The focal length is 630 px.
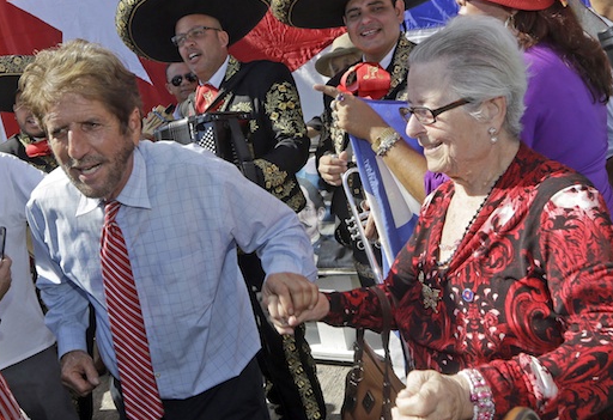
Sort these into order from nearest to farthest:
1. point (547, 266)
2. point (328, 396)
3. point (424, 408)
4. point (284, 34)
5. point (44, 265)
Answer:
point (424, 408)
point (547, 266)
point (44, 265)
point (328, 396)
point (284, 34)

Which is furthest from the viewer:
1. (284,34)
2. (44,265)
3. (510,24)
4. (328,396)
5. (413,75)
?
(284,34)

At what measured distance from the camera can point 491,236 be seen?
1.49 meters

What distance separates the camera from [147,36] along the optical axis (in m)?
3.96

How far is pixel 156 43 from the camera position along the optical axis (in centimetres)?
405

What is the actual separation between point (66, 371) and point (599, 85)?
203 centimetres

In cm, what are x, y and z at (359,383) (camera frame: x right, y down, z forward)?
(16, 52, 187)

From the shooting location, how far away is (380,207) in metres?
2.50

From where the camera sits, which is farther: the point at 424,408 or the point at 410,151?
the point at 410,151

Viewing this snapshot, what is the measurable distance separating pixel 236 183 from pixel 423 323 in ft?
2.82

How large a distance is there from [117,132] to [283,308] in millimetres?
873

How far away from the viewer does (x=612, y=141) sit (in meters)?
2.68

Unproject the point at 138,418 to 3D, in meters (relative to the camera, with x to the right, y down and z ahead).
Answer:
(-0.56, 0.69, 2.12)

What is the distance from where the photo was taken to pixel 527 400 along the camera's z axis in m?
1.18

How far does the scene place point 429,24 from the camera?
4.72 metres

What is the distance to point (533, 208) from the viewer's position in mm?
1440

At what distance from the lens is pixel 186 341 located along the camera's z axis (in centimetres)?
216

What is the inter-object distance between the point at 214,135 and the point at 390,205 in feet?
2.79

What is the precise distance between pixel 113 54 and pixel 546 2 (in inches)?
58.5

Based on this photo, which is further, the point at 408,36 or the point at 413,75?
the point at 408,36

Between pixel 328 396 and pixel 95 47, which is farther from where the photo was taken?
pixel 328 396

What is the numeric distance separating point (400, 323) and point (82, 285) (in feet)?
3.88

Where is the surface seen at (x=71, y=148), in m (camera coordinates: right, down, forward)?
(-0.76, -0.20, 2.03)
